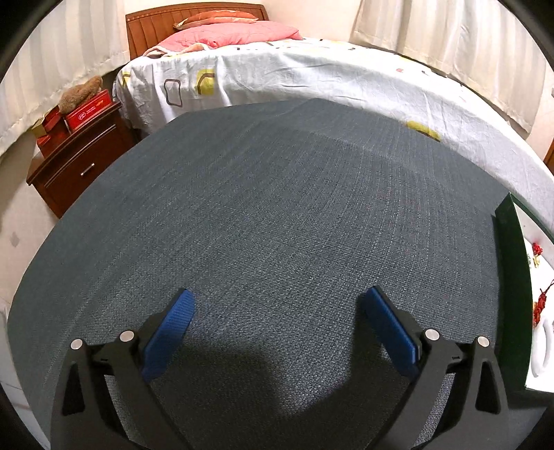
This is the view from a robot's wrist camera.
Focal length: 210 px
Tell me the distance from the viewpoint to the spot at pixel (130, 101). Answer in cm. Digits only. 62.2
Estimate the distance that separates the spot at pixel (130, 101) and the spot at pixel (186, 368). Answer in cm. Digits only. 102.9
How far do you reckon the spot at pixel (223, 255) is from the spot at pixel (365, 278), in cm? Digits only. 8.9
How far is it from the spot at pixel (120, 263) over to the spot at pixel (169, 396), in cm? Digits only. 9.8
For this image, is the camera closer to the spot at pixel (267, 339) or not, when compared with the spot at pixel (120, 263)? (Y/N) Y.
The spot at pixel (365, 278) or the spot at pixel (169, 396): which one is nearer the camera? spot at pixel (169, 396)
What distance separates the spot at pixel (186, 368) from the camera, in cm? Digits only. 8.7
